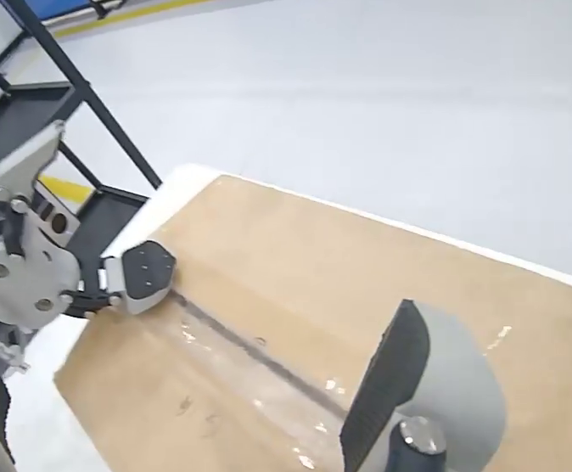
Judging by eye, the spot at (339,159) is 1.45 m from the camera.
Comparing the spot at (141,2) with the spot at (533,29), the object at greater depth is the spot at (141,2).
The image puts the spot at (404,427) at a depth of 0.07 m.
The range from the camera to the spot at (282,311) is 0.25 m.
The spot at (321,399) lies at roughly 0.22 m from the camera.
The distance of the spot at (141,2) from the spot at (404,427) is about 3.77 m.
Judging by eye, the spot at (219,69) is 2.10 m from the camera.
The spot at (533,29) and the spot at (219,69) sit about 1.28 m from each other.
